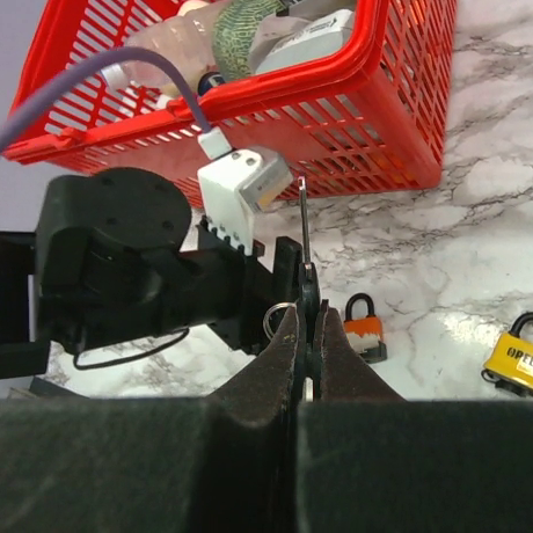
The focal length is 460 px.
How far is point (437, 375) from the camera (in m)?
0.419
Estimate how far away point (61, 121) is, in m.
0.534
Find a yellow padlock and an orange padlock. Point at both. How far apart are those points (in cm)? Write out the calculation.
Yellow padlock: at (518, 367), depth ≈ 36.0 cm
Orange padlock: at (363, 330), depth ≈ 45.0 cm
Difference across the image ≈ 11.9 cm
Depth difference = 45.0 − 36.0 = 9.0 cm
Total distance = √(difference across the image² + depth difference²) = √(11.9² + 9.0²) = 14.9 cm
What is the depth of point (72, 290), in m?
0.240
